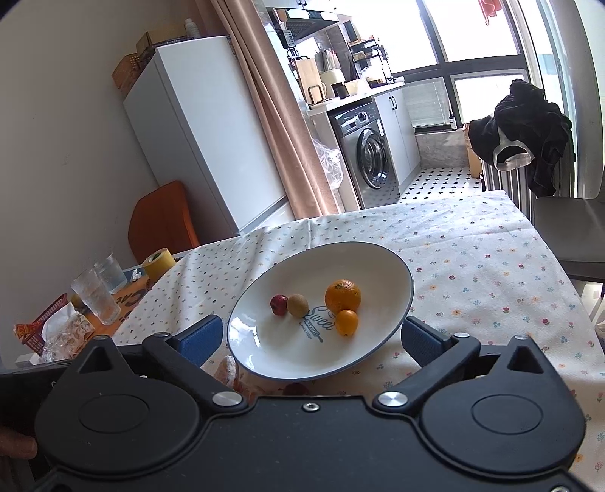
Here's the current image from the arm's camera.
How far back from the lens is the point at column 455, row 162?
2471 millimetres

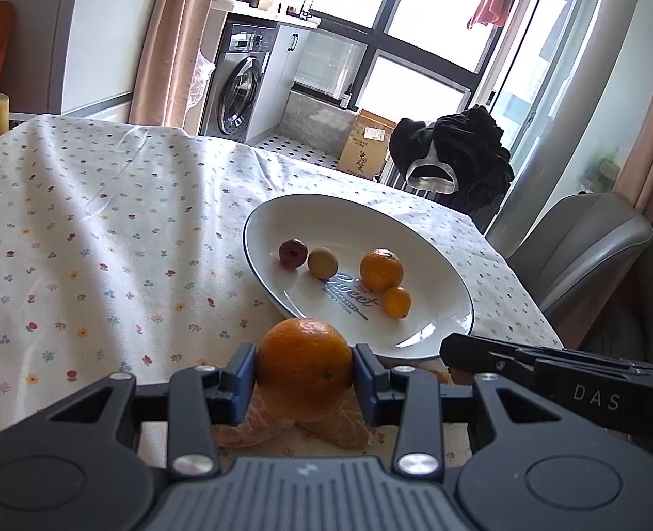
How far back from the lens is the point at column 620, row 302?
1114 millimetres

